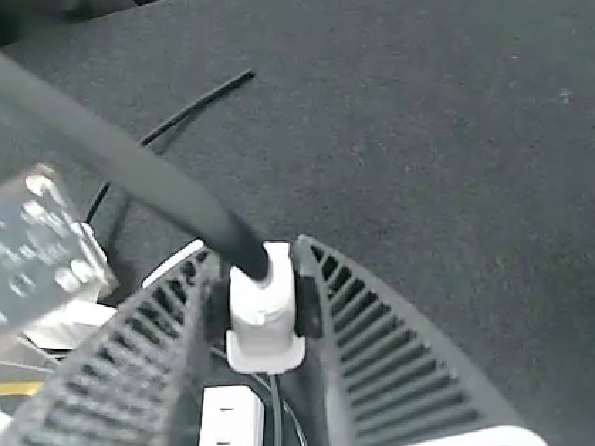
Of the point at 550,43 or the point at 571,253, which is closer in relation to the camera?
the point at 571,253

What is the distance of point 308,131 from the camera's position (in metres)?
0.32

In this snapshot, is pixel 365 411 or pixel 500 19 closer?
pixel 365 411

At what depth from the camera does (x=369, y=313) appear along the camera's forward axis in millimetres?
108

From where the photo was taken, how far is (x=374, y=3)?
35.7 cm

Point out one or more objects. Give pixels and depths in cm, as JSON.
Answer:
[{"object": "outlet socket block", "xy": [229, 431], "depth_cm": 23.1}, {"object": "small white plug", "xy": [261, 324], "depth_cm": 12.1}]

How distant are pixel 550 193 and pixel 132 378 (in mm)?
220

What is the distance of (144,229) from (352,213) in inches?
4.05

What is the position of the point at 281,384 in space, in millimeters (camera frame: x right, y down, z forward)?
(-6, 62, 257)

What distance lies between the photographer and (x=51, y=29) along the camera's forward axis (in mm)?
426

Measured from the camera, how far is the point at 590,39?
0.998ft

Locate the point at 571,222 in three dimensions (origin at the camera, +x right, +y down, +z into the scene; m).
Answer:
(0.110, 0.000, 0.260)

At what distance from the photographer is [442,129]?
29.9cm

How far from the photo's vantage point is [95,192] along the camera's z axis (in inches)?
13.23

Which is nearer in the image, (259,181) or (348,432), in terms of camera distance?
(348,432)

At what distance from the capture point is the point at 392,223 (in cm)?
28.1

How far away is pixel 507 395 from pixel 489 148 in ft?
0.36

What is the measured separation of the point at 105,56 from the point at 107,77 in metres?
0.02
